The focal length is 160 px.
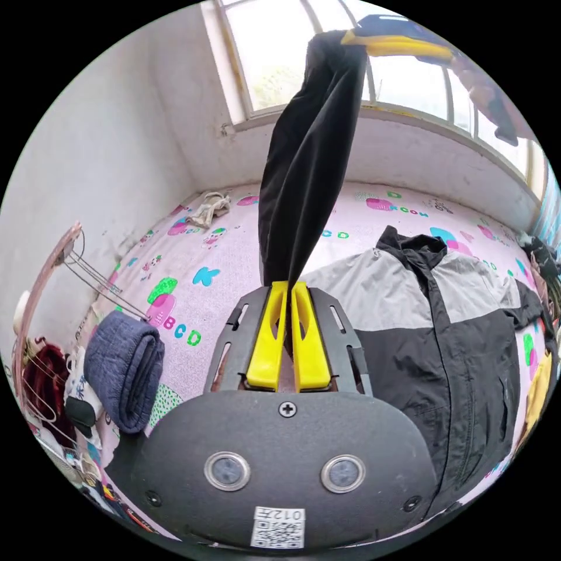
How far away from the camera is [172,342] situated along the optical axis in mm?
405

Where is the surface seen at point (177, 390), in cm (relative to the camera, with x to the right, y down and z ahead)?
(-27.1, 26.8, 31.7)

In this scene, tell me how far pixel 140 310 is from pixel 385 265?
34.96 inches

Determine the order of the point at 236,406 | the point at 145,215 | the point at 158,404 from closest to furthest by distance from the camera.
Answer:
the point at 236,406, the point at 158,404, the point at 145,215

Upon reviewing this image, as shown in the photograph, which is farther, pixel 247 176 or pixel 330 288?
pixel 247 176

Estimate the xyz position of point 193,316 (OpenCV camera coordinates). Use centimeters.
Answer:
(-27.5, 9.5, 45.4)

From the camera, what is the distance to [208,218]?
0.78 m

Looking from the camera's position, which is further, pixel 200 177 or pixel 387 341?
pixel 200 177

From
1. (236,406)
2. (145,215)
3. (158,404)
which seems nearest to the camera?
(236,406)

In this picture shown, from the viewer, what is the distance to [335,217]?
66.6 cm

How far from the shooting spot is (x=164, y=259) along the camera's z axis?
0.70 meters

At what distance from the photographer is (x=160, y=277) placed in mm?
610

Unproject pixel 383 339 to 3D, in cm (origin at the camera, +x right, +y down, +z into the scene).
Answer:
(21.6, 11.8, 30.7)

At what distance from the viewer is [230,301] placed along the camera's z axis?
469 mm

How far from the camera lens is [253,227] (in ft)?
2.32

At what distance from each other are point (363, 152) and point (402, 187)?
1.134 ft

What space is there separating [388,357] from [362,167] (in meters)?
1.07

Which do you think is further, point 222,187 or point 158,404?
point 222,187

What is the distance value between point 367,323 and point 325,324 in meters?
0.31

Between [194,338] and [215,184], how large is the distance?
1329mm

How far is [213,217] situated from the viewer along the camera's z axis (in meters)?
0.88

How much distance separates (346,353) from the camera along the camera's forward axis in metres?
0.07

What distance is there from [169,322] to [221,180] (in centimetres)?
122.0
